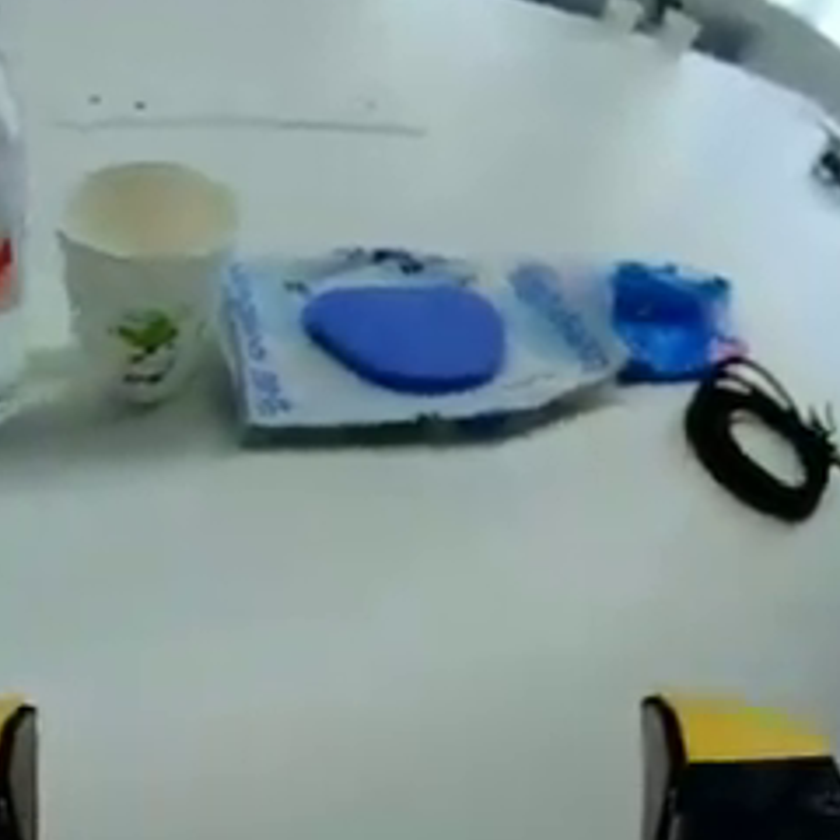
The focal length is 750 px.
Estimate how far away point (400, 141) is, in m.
0.552
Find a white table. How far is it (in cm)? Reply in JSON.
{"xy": [278, 582], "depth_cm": 26.2}
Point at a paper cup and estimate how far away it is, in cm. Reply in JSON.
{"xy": [145, 278], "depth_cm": 25.1}
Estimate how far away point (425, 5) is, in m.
0.925
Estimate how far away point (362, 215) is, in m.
0.456
